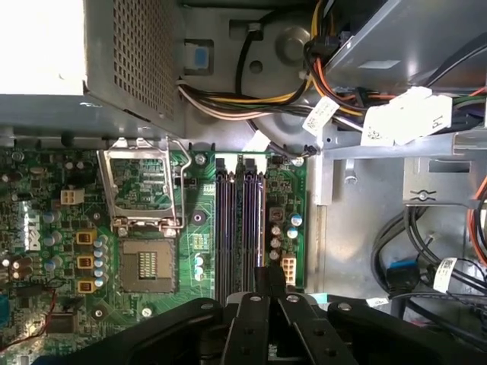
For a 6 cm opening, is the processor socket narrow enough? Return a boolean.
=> true
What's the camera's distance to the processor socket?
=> About 22.6 cm.
